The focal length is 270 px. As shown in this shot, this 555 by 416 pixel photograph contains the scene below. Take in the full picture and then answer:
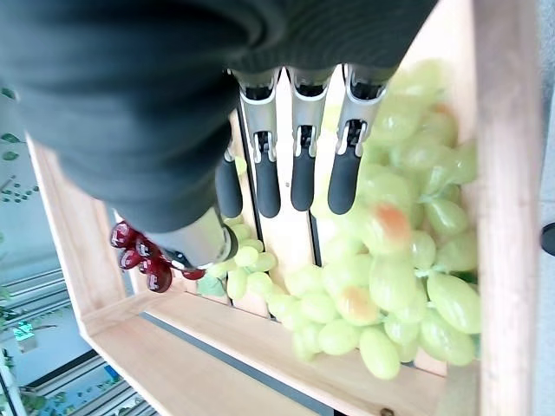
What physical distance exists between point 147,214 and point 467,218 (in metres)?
0.191

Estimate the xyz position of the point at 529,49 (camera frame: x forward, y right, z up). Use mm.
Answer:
(96, 95, 62)

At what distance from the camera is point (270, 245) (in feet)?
0.944

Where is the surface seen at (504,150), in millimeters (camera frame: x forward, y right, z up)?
(107, 93, 28)

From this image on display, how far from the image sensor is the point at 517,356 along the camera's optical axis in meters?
0.116

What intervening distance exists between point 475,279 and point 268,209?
5.43 inches

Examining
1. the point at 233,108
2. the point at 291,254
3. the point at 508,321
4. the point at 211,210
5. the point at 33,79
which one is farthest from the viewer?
the point at 291,254

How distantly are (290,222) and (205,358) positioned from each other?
172 mm

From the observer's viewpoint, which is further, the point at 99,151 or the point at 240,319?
the point at 240,319

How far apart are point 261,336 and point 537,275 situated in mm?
225

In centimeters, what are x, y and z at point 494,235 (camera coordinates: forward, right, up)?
(11.4, 9.5, -0.6)

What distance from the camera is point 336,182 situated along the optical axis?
5.26 inches

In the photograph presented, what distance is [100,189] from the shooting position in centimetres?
6.2

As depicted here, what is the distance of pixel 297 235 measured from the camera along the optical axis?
0.859 ft

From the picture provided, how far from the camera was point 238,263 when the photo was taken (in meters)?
0.276

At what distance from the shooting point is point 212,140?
0.065m

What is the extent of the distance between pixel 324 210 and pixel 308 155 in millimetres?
86

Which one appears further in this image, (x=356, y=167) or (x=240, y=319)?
(x=240, y=319)

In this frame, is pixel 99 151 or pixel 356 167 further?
pixel 356 167

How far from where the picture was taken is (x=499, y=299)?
0.386 feet

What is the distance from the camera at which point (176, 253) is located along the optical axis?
0.092 metres

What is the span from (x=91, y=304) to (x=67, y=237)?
92 mm

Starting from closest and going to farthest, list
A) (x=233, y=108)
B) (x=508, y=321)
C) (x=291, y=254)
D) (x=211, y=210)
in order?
(x=233, y=108)
(x=211, y=210)
(x=508, y=321)
(x=291, y=254)
